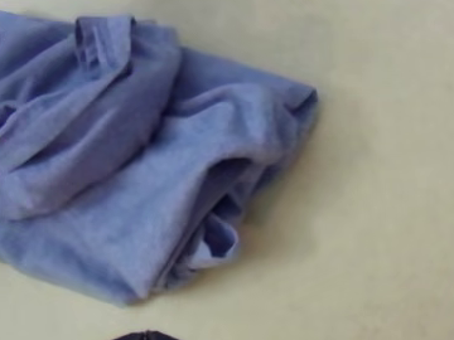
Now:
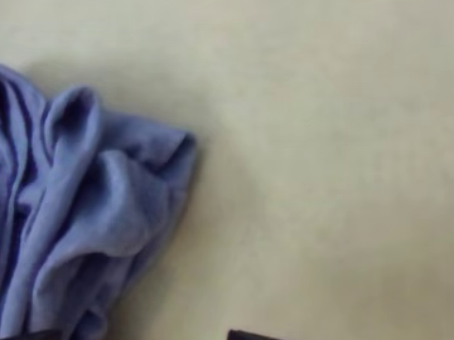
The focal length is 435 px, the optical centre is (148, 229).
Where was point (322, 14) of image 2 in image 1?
[395, 20]
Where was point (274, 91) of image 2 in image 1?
[359, 68]
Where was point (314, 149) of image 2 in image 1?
[384, 108]
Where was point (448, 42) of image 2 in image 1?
out of view
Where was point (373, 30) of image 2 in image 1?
[429, 35]
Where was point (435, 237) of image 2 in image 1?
out of view
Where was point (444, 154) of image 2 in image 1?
out of view
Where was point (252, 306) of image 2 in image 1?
[337, 209]
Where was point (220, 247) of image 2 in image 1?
[317, 166]
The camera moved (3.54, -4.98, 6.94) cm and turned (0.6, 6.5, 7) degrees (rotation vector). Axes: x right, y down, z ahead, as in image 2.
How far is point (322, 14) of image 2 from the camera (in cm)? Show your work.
In image 1: (395, 20)
Lens distortion: too large to triangulate
Depth: about 16.2 cm
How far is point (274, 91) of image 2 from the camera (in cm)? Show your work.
In image 1: (359, 68)
Lens distortion: too large to triangulate
Depth: about 16.8 cm
